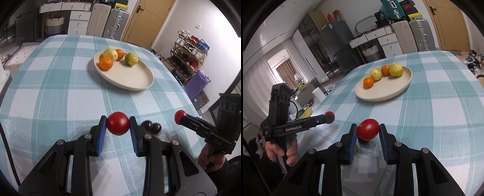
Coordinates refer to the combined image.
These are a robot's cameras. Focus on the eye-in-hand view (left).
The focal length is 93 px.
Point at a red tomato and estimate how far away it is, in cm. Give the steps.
Position in the image: (118, 120)
Endpoints: (108, 130), (127, 117)
Apparent size = sqrt((127 - 108)**2 + (130 - 117)**2) = 23 px
Physical size ~ 2.8 cm
Depth = focal length * physical size / apparent size = 93 * 2.8 / 23 = 11.3 cm
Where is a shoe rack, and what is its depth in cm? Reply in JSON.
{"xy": [189, 52], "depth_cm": 126.0}
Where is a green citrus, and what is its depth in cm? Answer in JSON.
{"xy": [131, 59], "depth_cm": 34.0}
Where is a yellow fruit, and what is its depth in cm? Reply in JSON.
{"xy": [110, 54], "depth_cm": 29.8}
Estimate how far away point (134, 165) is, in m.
0.14
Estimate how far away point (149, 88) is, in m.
0.33
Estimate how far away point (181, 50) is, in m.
1.58
